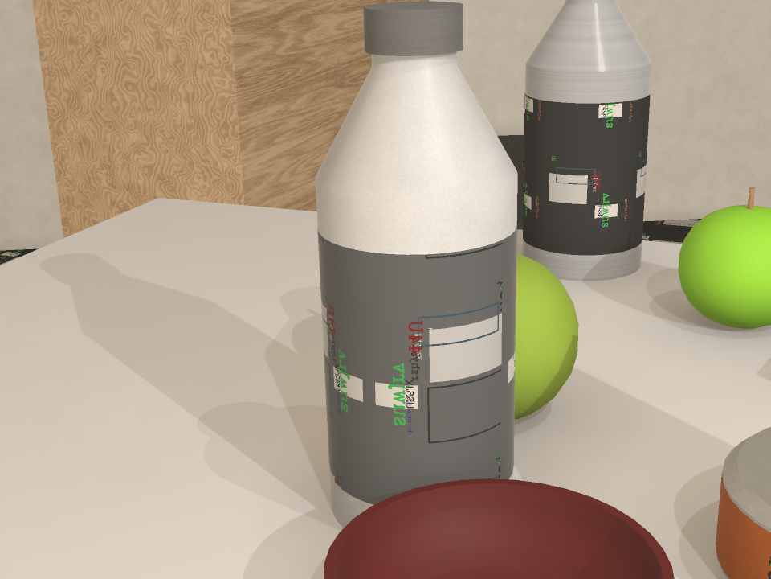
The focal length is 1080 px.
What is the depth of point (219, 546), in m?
0.356
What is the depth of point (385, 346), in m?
0.329
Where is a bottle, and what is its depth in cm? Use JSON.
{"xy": [416, 271], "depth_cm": 31.9}
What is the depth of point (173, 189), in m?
1.558
